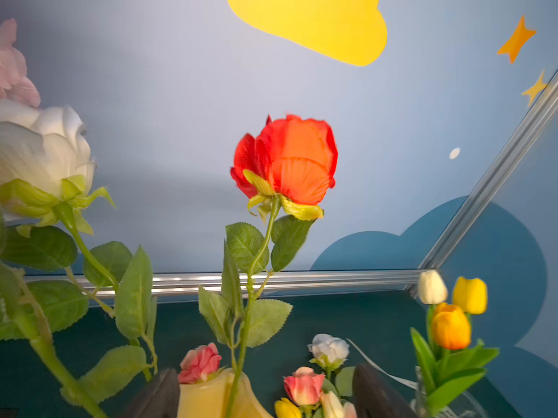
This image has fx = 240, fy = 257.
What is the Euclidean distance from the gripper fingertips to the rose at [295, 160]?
About 10.5 cm from the rose at [295, 160].

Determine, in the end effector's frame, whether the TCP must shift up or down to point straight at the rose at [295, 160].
Shift up.

